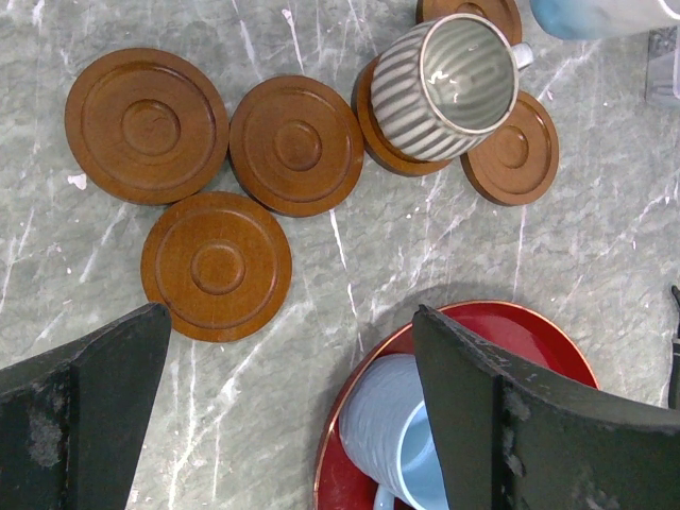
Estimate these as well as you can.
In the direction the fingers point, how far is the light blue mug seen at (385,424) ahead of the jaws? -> 0.027 m.
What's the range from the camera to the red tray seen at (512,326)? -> 0.422 m.
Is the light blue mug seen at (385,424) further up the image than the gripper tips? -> No.
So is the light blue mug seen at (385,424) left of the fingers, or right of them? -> Right.
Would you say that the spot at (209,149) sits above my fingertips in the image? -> Yes.
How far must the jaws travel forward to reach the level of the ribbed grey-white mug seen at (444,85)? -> 0.262 m.
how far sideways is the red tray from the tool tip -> Right by 0.195 m.
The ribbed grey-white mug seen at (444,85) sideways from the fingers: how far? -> Right by 0.115 m.
